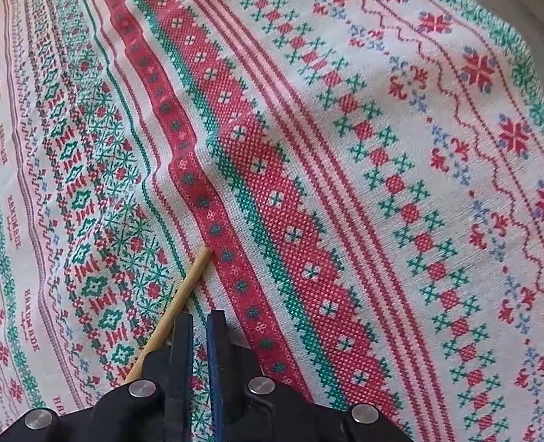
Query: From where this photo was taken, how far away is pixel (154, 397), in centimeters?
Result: Close to 7.2 centimeters.
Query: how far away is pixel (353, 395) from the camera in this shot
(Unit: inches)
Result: Pixel (353, 395) sits about 4.4 inches away.
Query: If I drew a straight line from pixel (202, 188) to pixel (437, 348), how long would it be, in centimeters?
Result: approx 11.1 centimeters
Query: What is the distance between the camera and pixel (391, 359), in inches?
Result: Roughly 4.4 inches.
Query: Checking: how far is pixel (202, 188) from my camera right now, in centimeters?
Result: About 13.2 centimeters from the camera.
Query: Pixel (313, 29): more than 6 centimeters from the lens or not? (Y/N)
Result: Y
